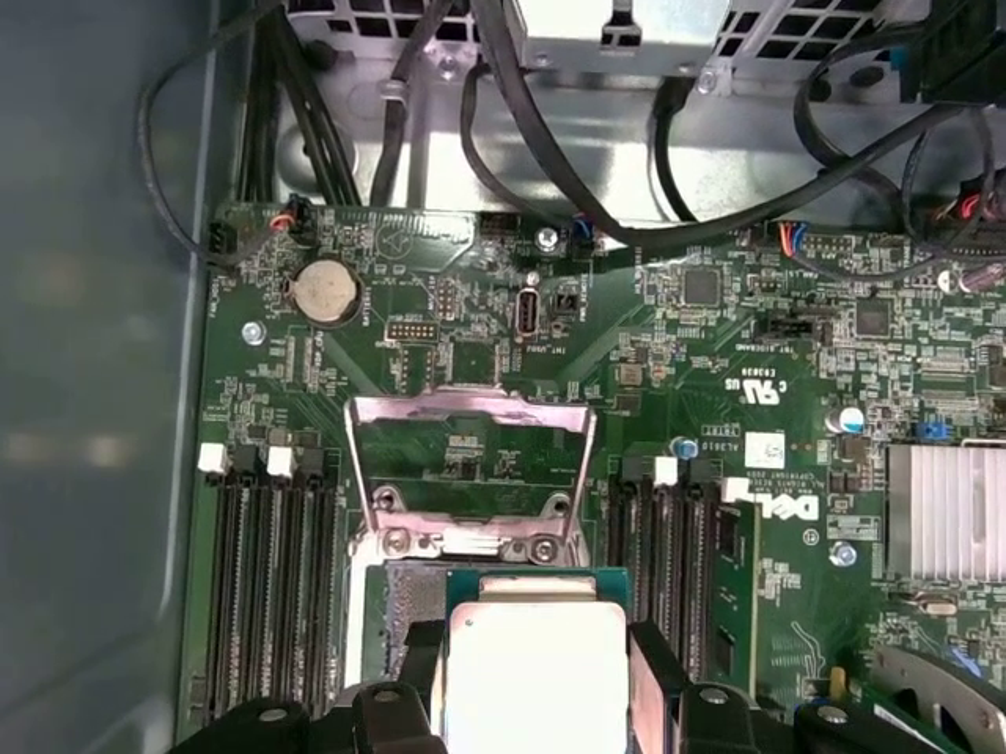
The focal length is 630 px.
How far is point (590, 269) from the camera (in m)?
0.207
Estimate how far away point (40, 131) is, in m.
0.132
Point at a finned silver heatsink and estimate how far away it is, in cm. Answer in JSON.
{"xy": [948, 490], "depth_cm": 19.3}
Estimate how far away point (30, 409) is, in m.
0.132
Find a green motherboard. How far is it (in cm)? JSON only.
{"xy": [686, 423], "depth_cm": 20.4}
